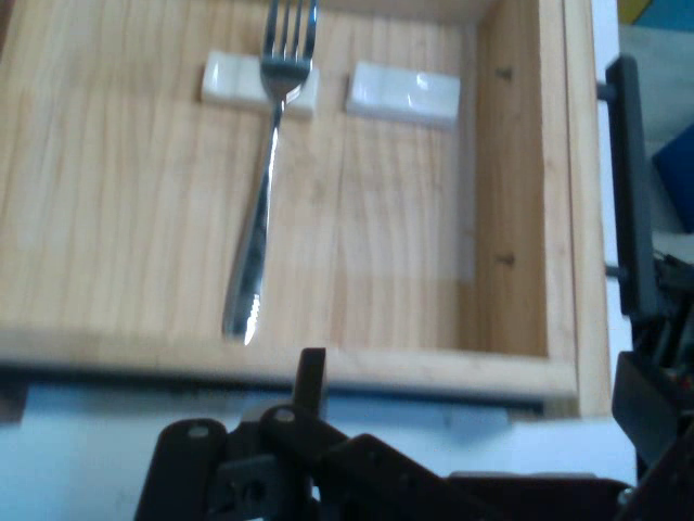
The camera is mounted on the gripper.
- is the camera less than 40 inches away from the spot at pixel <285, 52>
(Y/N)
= Y.
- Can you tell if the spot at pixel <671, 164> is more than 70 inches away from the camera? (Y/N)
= N.
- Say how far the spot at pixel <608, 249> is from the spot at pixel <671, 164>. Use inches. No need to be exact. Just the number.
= 33
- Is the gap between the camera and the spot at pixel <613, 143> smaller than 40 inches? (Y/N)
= Y.
